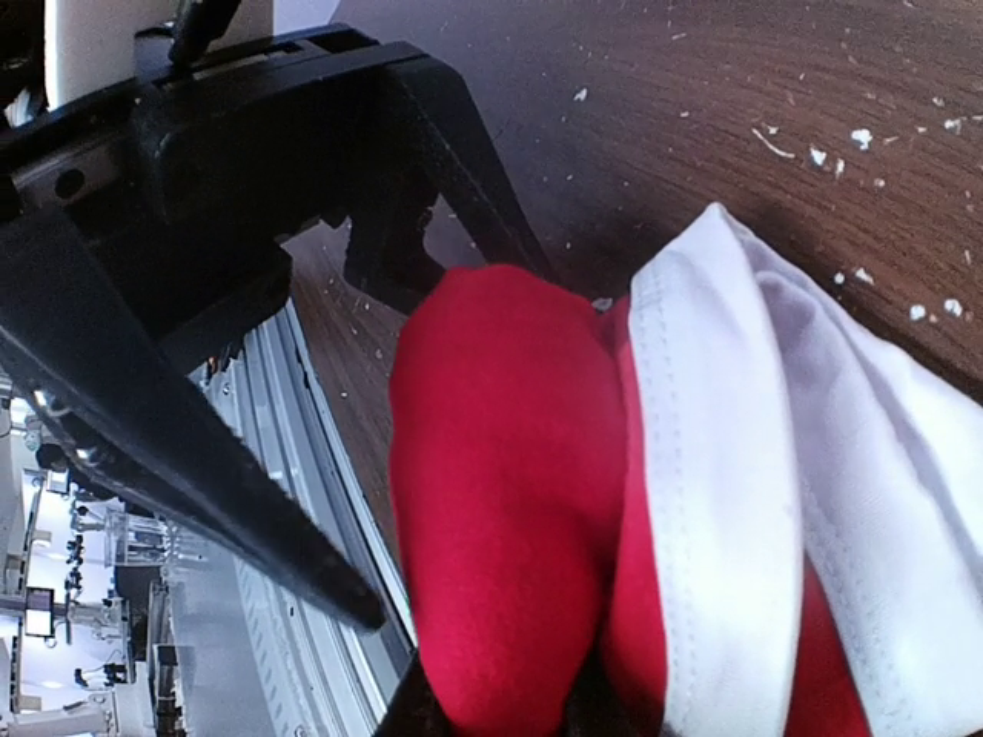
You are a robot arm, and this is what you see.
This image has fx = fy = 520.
Lining up with the red cloth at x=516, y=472 — what's the left/right and up/down move for the gripper?
[A] right 0.1 centimetres and up 4.8 centimetres
[B] right 0.1 centimetres and down 4.8 centimetres

A

